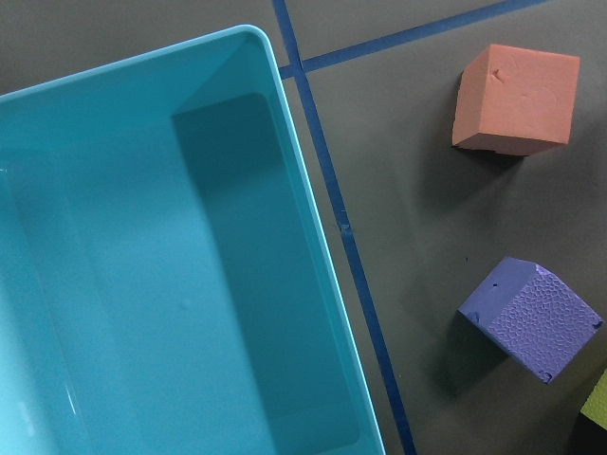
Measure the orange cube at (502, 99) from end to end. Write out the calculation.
Physical size ≈ 8.1 cm
Opposite edges: (458, 93), (572, 109)
Apparent size = √((572 - 458)² + (109 - 93)²) = 115 px
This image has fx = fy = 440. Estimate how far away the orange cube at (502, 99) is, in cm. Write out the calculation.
Depth = focal length · physical size / apparent size = 440 · 8.1 / 115 = 31.0 cm
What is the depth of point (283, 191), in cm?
36.0
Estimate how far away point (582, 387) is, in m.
0.37
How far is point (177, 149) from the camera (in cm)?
35.8
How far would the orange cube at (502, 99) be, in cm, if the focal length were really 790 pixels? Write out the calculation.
Depth = focal length · physical size / apparent size = 790 · 8.1 / 115 = 55.6 cm
